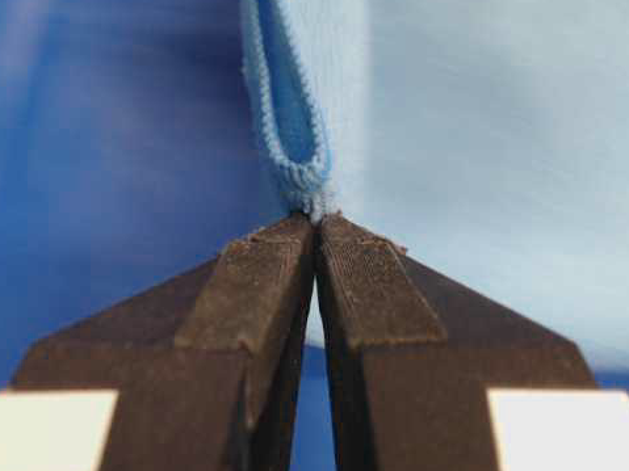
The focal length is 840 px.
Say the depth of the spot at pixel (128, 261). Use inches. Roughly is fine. 10
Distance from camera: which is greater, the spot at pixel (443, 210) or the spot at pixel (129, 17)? spot at pixel (129, 17)
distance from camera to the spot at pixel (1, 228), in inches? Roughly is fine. 10
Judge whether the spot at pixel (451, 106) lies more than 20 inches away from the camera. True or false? false
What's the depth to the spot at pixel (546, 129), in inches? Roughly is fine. 10
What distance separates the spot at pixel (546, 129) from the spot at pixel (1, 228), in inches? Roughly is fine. 7
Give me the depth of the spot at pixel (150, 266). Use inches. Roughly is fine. 10
